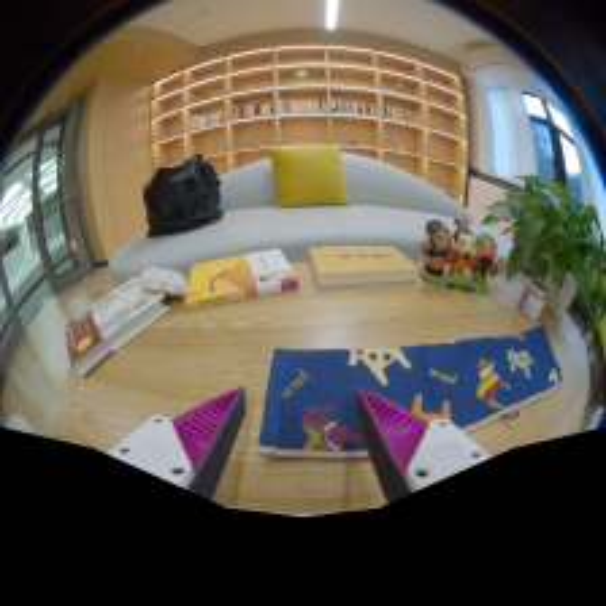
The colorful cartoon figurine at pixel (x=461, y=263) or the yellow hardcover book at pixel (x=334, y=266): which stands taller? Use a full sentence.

Of the colorful cartoon figurine at pixel (x=461, y=263) and the yellow hardcover book at pixel (x=334, y=266), the colorful cartoon figurine is taller.

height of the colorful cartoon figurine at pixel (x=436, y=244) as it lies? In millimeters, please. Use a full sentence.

As it sits, the colorful cartoon figurine at pixel (x=436, y=244) is 113 mm tall.

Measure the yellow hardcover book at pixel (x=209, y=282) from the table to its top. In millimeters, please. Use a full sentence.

The yellow hardcover book at pixel (x=209, y=282) stands 19 mm high.

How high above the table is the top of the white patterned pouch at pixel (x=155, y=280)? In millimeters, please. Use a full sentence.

Measured up from the table, the highest point of the white patterned pouch at pixel (x=155, y=280) is at 65 mm.

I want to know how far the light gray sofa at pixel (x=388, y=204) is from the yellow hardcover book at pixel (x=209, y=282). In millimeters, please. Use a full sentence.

Taking depth into account, the light gray sofa at pixel (x=388, y=204) and the yellow hardcover book at pixel (x=209, y=282) are 1217 mm apart.

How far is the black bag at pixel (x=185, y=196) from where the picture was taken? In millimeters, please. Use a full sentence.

The depth of the black bag at pixel (x=185, y=196) is 830 mm.

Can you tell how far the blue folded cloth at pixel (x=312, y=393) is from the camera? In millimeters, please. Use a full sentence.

The blue folded cloth at pixel (x=312, y=393) is at a depth of 245 mm.

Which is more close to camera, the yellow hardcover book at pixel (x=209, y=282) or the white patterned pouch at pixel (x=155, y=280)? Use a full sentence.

Out of the yellow hardcover book at pixel (x=209, y=282) and the white patterned pouch at pixel (x=155, y=280), closest to the camera is the white patterned pouch.

